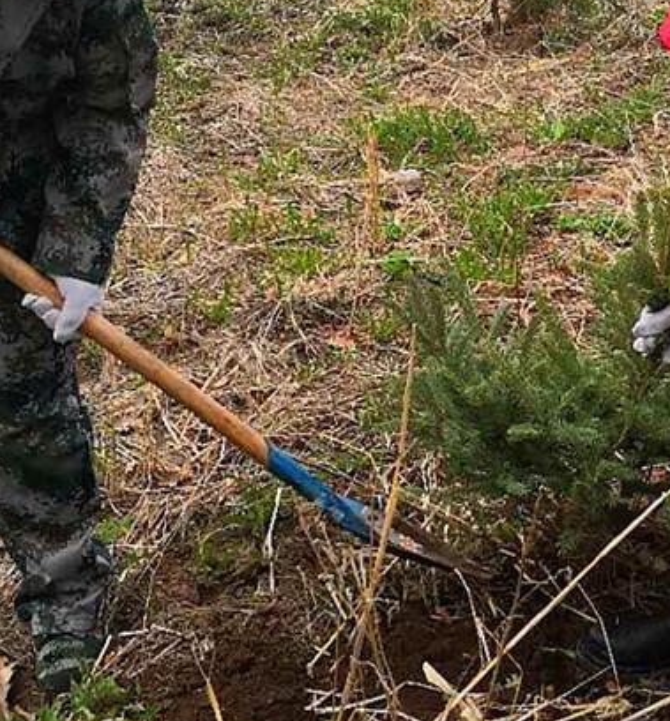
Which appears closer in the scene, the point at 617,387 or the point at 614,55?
the point at 617,387

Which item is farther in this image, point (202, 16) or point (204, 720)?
point (202, 16)

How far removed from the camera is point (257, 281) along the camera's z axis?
403cm

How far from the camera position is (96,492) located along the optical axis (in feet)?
8.86

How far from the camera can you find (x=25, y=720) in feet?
8.48

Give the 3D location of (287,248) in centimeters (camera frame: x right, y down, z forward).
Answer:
(-16, -38, 423)

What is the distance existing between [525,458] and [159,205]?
257 cm

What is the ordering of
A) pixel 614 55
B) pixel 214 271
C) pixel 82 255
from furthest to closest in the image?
pixel 614 55, pixel 214 271, pixel 82 255

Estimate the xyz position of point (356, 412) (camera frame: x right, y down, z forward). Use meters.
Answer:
(0.06, 0.14, 3.38)

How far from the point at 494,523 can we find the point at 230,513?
716 millimetres

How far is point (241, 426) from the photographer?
2.40m

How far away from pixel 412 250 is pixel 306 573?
165cm

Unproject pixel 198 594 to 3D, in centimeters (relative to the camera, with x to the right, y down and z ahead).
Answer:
(-29, 51, 285)

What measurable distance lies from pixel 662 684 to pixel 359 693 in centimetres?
57

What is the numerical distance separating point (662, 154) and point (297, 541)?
8.65 feet

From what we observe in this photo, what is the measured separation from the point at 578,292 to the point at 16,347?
2.02m

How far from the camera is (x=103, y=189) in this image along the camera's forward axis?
2.29 m

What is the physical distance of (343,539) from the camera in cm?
284

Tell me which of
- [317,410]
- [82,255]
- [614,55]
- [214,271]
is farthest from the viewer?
[614,55]

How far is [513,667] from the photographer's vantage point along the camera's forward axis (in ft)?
8.11

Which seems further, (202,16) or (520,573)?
(202,16)

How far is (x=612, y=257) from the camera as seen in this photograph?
4.06m

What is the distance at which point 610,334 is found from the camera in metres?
2.39
